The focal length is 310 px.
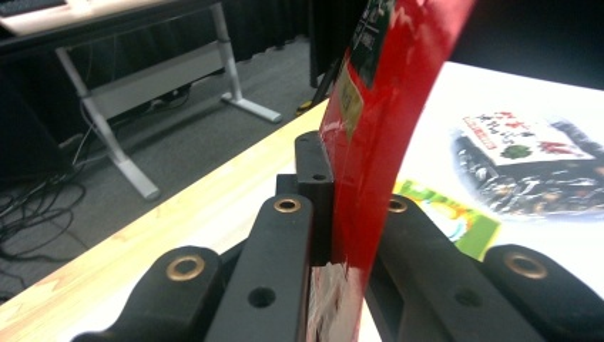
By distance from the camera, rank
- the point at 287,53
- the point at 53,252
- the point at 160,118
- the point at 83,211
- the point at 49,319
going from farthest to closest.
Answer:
1. the point at 287,53
2. the point at 160,118
3. the point at 83,211
4. the point at 53,252
5. the point at 49,319

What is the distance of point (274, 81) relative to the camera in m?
2.201

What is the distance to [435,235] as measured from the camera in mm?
67

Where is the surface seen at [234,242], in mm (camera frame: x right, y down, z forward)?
(-75, 79, 341)

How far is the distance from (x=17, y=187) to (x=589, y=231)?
6.511 ft

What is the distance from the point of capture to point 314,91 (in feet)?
6.669

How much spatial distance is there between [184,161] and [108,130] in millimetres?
367

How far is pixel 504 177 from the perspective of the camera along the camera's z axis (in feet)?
1.108

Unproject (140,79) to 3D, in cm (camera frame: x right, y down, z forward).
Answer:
(-79.7, -45.4, 151.3)

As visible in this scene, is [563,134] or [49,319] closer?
[49,319]

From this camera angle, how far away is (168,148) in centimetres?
163.4

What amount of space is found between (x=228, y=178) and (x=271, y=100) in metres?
1.623

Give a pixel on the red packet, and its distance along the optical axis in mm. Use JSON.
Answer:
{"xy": [385, 107], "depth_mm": 61}

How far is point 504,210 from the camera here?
322 millimetres

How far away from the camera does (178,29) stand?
1.857m

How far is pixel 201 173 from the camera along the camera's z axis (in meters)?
1.460

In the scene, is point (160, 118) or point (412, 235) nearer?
point (412, 235)

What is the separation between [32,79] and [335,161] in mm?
1823
